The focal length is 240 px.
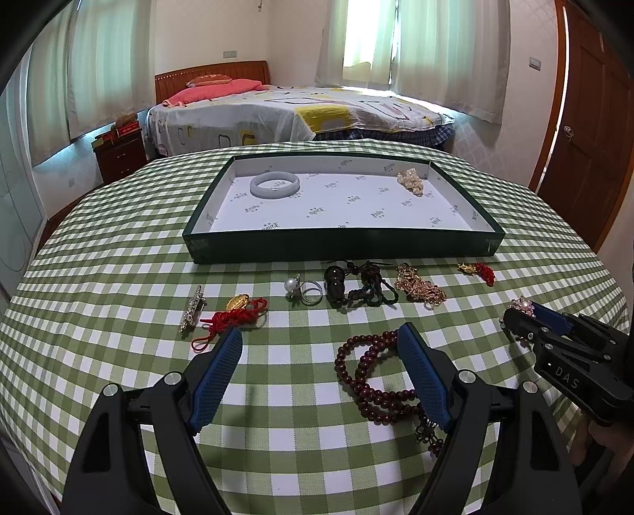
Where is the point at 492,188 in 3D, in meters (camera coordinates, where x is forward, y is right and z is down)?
(0.417, 0.378, -0.169)

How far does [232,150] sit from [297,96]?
77.7 centimetres

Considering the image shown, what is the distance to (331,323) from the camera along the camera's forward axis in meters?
0.173

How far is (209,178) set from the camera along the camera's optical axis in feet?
1.169

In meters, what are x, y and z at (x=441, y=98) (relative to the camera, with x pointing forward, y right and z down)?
(1.238, 0.842, -1.161)

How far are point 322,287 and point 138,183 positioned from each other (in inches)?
17.39

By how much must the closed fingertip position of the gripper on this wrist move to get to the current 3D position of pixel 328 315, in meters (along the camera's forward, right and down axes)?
(0.047, 0.006, 0.002)

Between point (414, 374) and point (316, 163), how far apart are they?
1.105 ft

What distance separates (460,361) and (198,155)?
0.579 metres

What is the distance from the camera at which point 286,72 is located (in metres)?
2.061

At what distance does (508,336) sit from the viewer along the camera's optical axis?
0.160 metres

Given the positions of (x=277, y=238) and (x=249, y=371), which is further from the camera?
(x=277, y=238)

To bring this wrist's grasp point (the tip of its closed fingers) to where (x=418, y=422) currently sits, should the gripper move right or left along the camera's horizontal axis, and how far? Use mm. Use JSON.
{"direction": "right", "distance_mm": 60}

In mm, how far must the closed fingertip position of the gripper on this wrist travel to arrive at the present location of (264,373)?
50

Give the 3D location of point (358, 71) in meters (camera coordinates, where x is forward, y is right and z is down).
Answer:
(1.507, 0.306, -1.585)

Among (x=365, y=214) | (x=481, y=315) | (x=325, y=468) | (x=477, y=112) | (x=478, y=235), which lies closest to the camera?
(x=325, y=468)

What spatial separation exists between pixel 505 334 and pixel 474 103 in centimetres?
176.1

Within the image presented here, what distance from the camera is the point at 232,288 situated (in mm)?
191

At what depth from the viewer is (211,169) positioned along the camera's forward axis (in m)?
0.387

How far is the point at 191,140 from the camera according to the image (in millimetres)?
1026

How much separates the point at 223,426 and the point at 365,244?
0.178 metres

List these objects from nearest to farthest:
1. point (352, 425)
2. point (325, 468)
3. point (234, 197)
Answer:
point (325, 468) → point (352, 425) → point (234, 197)

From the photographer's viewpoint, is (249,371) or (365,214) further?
(365,214)

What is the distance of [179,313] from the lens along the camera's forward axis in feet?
0.553

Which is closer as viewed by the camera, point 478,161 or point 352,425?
point 352,425

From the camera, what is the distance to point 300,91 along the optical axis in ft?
4.617

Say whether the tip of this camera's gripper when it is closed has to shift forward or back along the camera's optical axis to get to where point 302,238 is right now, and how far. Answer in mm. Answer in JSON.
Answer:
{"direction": "forward", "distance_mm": 67}
